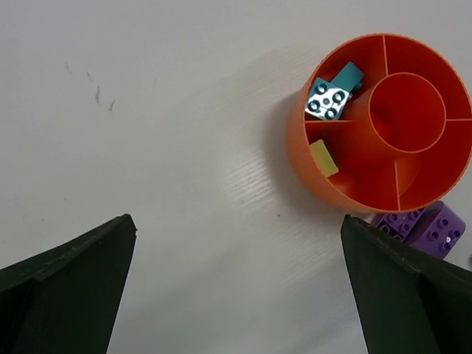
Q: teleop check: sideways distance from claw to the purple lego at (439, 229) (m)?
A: Right by 0.188 m
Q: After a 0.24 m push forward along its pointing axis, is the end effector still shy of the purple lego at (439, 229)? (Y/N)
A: N
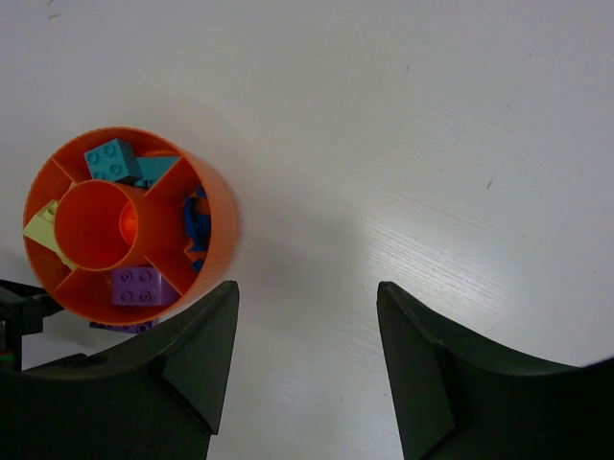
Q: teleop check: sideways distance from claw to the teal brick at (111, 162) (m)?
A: Left by 0.152 m
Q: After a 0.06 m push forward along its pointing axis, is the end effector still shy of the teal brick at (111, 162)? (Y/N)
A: Y
